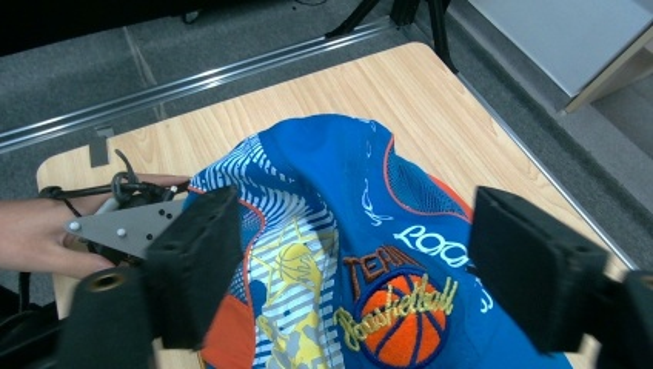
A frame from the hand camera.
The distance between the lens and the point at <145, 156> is 42.9 cm.
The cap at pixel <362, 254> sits 10.7 cm from the camera.
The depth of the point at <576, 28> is 117.2 cm.
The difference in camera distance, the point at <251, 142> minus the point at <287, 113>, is -32.8 cm.
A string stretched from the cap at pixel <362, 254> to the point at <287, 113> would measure 39.7 cm.
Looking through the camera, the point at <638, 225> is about 113.0 cm away.
